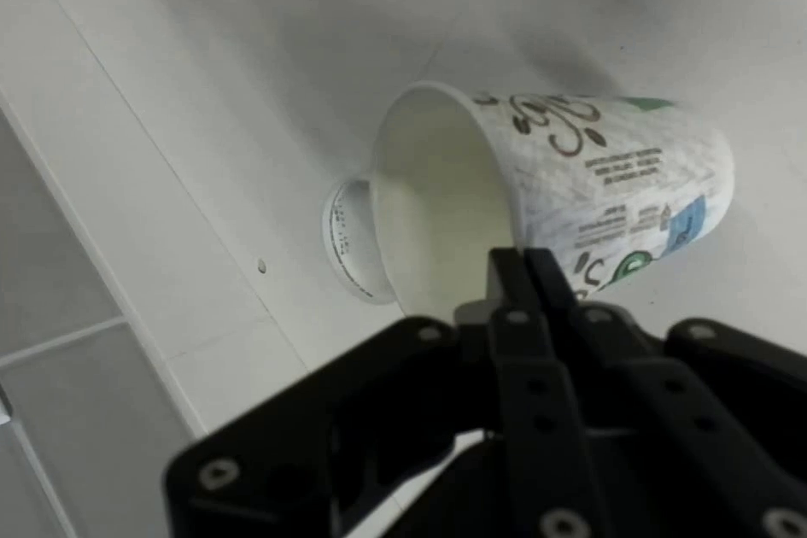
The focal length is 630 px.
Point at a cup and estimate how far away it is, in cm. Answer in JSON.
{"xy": [584, 176], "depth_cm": 18.8}
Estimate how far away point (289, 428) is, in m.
0.094
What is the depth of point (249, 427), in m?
0.094
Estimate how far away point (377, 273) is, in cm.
28.8
